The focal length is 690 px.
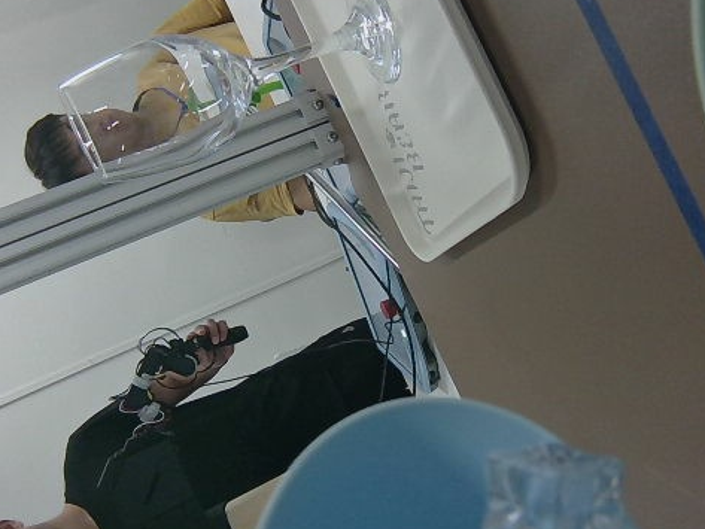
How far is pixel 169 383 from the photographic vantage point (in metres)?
1.37

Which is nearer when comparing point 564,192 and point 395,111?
point 564,192

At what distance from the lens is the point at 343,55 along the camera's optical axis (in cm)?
53.2

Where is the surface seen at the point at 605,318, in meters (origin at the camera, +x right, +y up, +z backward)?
(0.125, -0.026, -0.337)

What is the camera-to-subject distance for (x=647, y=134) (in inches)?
10.15

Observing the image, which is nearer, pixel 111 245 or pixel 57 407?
pixel 111 245

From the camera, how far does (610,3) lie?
0.814 ft

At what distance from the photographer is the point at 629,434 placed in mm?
360

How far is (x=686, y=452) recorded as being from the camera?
31.7cm

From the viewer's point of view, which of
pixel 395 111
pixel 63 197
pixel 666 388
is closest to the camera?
pixel 666 388

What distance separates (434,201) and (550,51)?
196 mm

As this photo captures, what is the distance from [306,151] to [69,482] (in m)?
1.27

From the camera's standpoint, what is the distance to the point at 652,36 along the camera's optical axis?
0.23 meters

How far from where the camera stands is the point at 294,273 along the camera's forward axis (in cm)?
245.5

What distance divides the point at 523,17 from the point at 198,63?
0.19 m

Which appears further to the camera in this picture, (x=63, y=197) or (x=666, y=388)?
(x=63, y=197)

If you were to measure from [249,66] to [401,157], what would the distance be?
5.22 inches

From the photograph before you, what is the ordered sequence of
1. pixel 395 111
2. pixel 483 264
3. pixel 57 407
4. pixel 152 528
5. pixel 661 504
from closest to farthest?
pixel 661 504 < pixel 483 264 < pixel 395 111 < pixel 152 528 < pixel 57 407

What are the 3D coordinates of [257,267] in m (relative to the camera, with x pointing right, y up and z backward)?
(-0.332, -0.011, -2.436)

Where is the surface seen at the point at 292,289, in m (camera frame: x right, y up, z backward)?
(-0.209, -0.090, -2.445)

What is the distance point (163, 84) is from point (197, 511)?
2.980 feet

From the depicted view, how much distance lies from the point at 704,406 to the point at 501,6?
0.646 feet

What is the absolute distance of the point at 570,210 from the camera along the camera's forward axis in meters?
0.33
